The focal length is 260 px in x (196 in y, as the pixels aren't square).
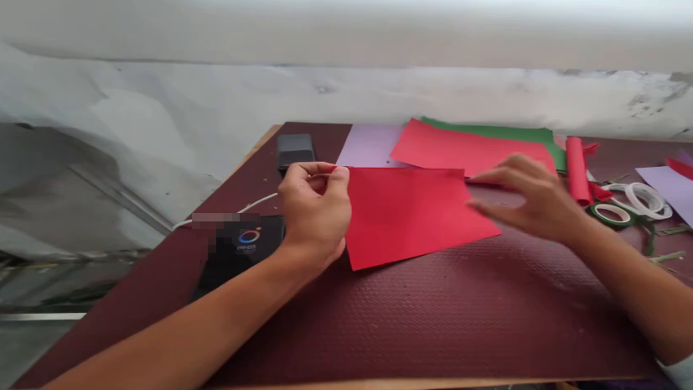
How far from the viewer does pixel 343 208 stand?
0.250m

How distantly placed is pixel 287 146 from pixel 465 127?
364mm

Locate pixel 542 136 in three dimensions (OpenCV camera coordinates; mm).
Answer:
(432, -176, 507)

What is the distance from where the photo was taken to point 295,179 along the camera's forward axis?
0.880ft

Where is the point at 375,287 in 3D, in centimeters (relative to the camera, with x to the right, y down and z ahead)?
(3.1, 13.6, 27.6)

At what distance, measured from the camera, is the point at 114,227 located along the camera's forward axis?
3.980 ft

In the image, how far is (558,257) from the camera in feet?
0.883

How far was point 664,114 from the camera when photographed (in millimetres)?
509

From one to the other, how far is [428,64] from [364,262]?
528 mm

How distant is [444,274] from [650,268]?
0.197 m

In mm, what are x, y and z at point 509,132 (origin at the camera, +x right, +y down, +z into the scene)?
(353, -185, 515)

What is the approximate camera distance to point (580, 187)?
348 millimetres

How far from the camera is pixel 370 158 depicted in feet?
1.637

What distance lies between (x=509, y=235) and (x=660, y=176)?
389 millimetres

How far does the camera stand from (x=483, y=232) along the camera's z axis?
1.034 ft

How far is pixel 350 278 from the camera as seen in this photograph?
0.959 feet
